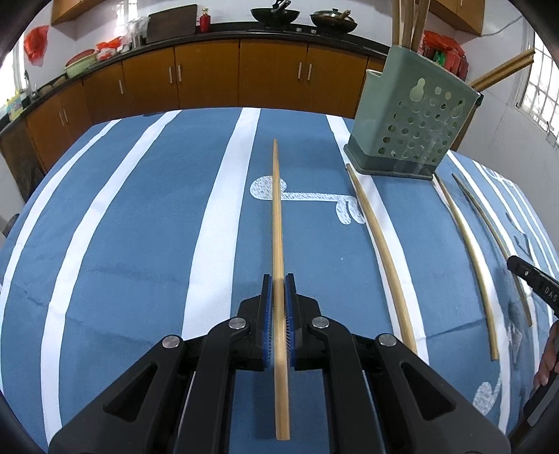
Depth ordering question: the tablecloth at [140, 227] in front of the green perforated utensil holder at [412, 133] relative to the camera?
yes
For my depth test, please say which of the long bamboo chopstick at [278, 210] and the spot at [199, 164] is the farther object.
the spot at [199, 164]
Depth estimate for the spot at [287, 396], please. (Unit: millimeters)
83 millimeters
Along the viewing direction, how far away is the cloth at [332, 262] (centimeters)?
14.5 centimeters
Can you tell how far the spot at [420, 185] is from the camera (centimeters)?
22.1 centimeters
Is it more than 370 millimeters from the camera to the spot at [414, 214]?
no
